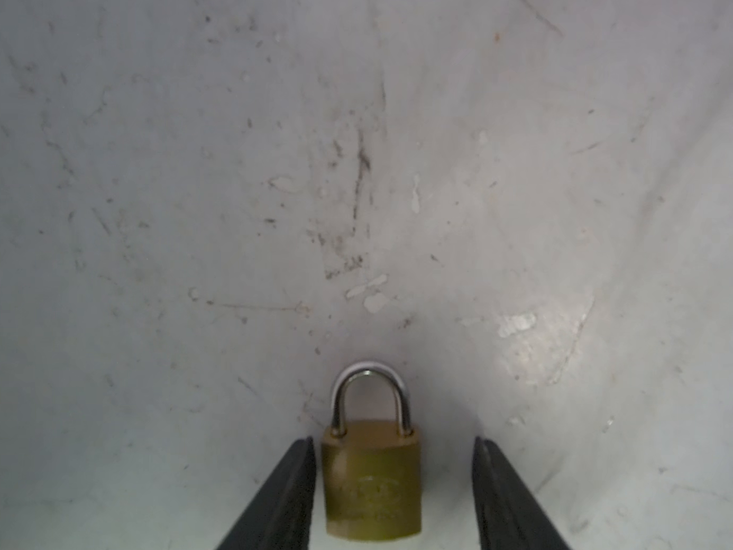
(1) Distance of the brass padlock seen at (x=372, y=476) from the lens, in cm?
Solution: 8.8 cm
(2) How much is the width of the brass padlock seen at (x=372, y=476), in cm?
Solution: 2.5 cm
